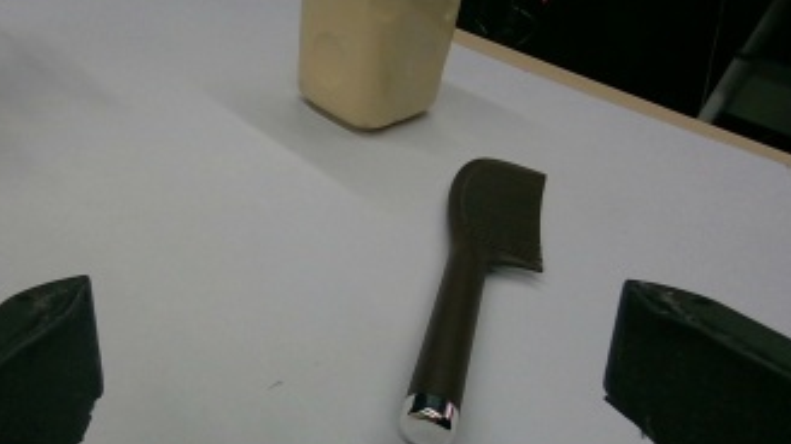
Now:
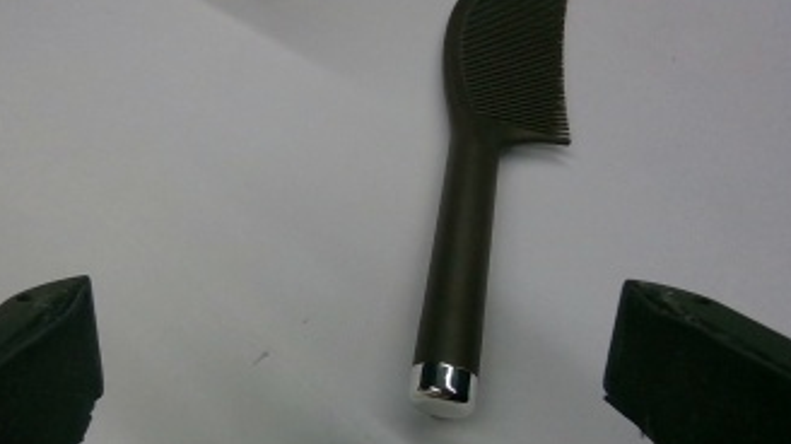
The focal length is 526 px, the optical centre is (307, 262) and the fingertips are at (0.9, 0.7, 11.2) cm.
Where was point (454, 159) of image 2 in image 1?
[452, 264]
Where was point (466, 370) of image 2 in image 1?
[451, 403]
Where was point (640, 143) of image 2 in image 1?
[598, 283]
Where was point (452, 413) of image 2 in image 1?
out of view
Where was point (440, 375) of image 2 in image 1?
[429, 403]
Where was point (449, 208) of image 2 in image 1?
[445, 295]
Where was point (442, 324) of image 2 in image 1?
[433, 367]
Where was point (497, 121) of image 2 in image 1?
[487, 247]
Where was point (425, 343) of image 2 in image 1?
[419, 379]
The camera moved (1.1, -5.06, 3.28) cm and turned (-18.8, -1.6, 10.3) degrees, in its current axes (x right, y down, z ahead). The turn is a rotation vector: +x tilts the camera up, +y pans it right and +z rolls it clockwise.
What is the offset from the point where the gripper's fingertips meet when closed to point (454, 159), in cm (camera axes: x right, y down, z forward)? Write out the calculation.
Same point in image 1: (452, 264)
Lens distortion: small
With the camera's turn undone = (452, 264) rotated by (18.8, 1.6, -10.3) degrees = (459, 55)
Shift in y = 55 − 159 = -104 px
Pixels from centre = 55 − 262 = -207 px
Depth = (focal length × move down − pixels from centre × move ahead) ÷ shift = (526 × (-5.06) − (-207) × 3.28) ÷ (-104) = (-2661.56 − (-678.96)) ÷ (-104) = -1982.6 ÷ (-104) = 19.1 cm
Right of the camera = (x − centre x) × depth ÷ focal length = (454 − 307) × 19.1 ÷ 526 = 5.3 cm
Down from the camera = (y − centre y) × depth ÷ focal length = (159 − 262) × 19.1 ÷ 526 = -3.7 cm
Offset = (right, down, depth) − fingertips = (5.3, -3.7, 19.1) − (0.9, 0.7, 11.2) = (4.4, -4.4, 7.9) cm
Would closing now pinch that exact spot? no
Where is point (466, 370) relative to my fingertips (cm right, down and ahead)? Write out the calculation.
Same point in image 1: (451, 403)
Lens distortion: small
With the camera's turn undone = (451, 403) rotated by (18.8, 1.6, -10.3) degrees = (470, 200)
Shift in y = 200 − 370 = -170 px
Pixels from centre = 200 − 262 = -62 px
Depth = (focal length × move down − pixels from centre × move ahead) ÷ shift = (526 × (-5.06) − (-62) × 3.28) ÷ (-170) = (-2661.56 − (-203.36)) ÷ (-170) = -2458.2 ÷ (-170) = 14.5 cm
Right of the camera = (x − centre x) × depth ÷ focal length = (466 − 307) × 14.5 ÷ 526 = 4.4 cm
Down from the camera = (y − centre y) × depth ÷ focal length = (370 − 262) × 14.5 ÷ 526 = 3.0 cm
Offset = (right, down, depth) − fingertips = (4.4, 3.0, 14.5) − (0.9, 0.7, 11.2) = (3.5, 2.3, 3.3) cm
Would closing now pinch that exact spot? no
